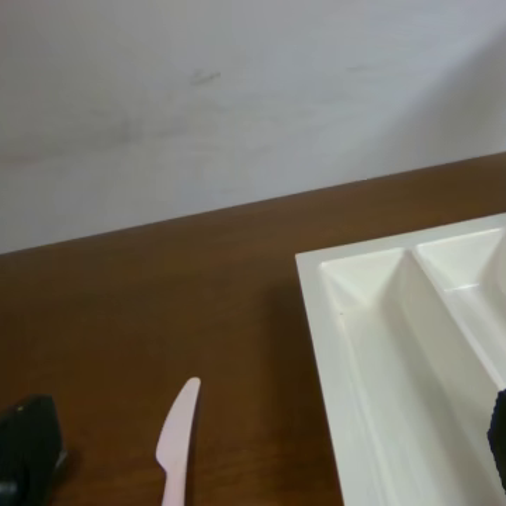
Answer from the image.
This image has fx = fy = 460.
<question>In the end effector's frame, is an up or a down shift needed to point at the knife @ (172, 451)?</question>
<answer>Down</answer>
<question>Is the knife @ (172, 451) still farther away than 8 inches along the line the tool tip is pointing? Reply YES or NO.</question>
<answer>NO</answer>
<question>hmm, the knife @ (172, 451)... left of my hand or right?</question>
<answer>Left</answer>
